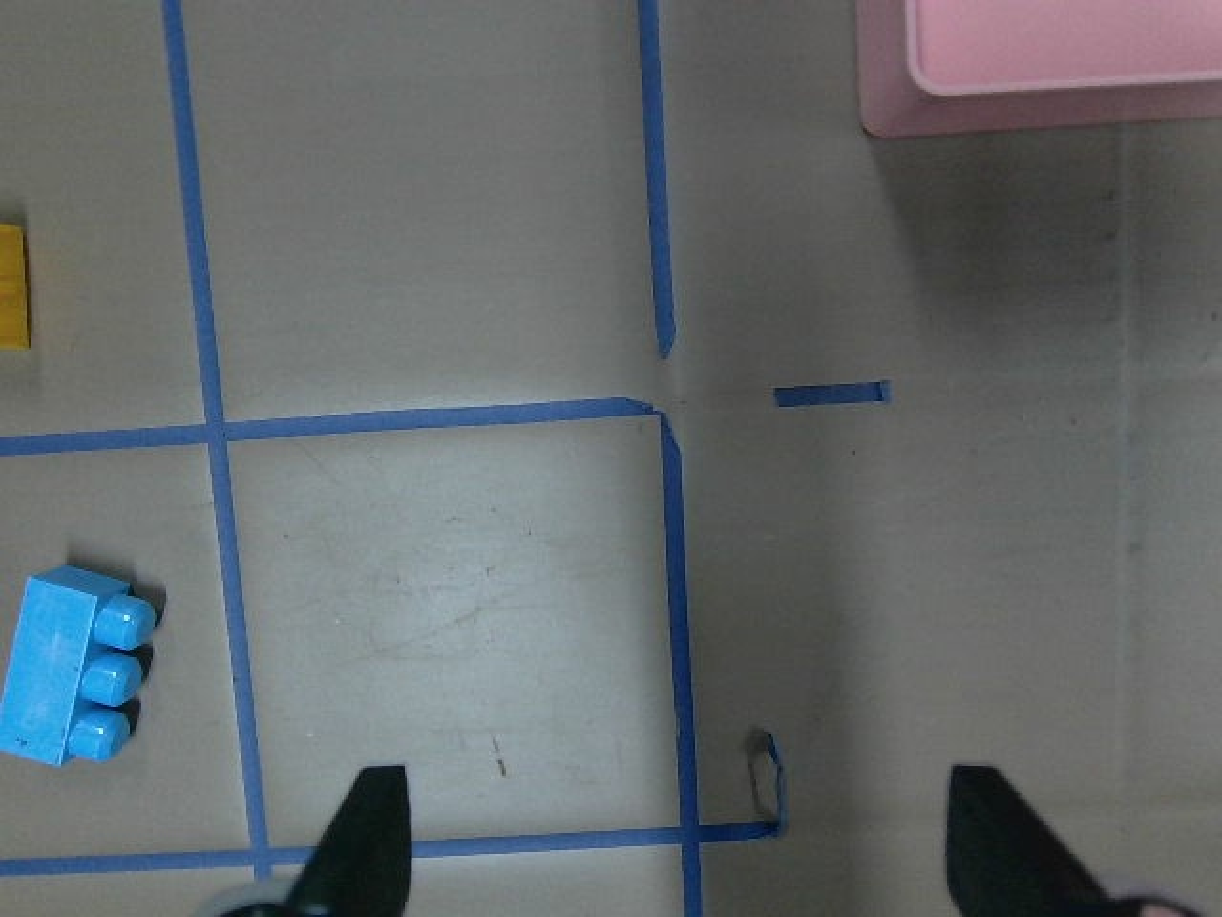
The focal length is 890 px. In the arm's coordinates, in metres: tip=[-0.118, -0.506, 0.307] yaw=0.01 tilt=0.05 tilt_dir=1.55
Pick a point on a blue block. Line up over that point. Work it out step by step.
Blue block: at (65, 686)
Spot straight below the gripper: (643, 533)
Gap right in the picture ≈ -0.299 m
Gap up in the picture ≈ -0.070 m
Picture right, in the arm's axes = (cos(yaw), sin(yaw)) = (cos(0.01), sin(0.01)) = (1.000, 0.010)
Picture up, in the arm's axes = (-sin(yaw), cos(yaw)) = (-0.010, 1.000)
Move = gap right × picture right + gap up × picture up = -0.299 × (1.000, 0.010) + (-0.070) × (-0.010, 1.000) = (-0.298, -0.073) m
New position = tip + move = (-0.118, -0.506) + (-0.298, -0.073) = (-0.416, -0.579) m
Distance to move = √((-0.298)² + (-0.073)²) = 0.307 m
Lined up already (within 0.02 m)? 0.307 ≥ 0.02, so no
